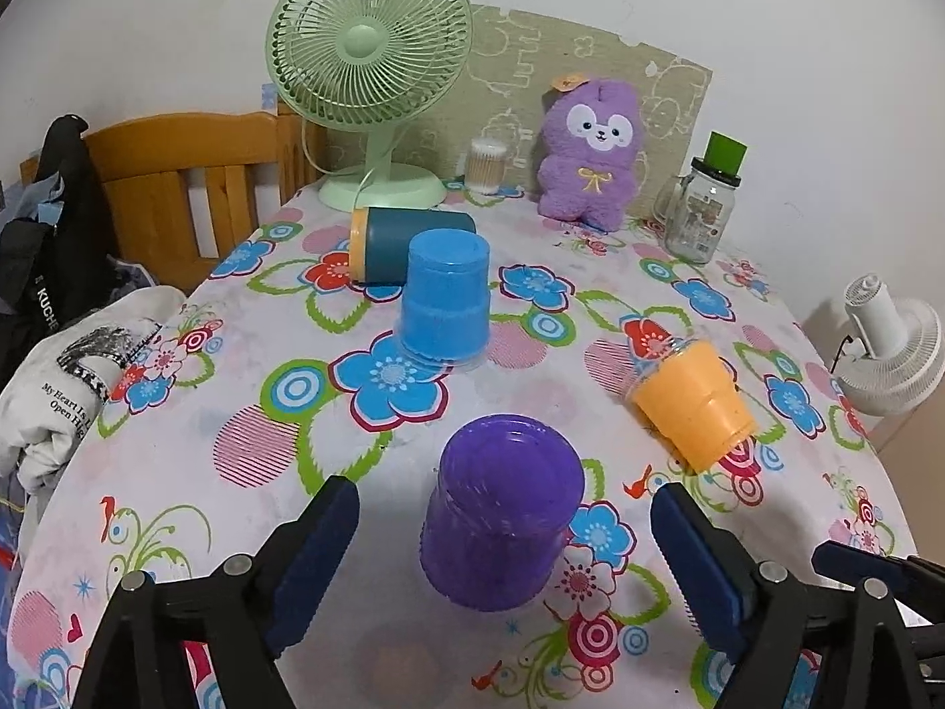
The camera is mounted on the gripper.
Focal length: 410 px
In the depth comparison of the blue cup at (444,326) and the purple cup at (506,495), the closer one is the purple cup.
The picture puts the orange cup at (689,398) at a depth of 237 millimetres.
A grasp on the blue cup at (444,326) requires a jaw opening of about 58 millimetres.
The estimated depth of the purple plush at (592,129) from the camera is 467 millimetres.
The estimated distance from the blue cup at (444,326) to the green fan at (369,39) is 298 millimetres.
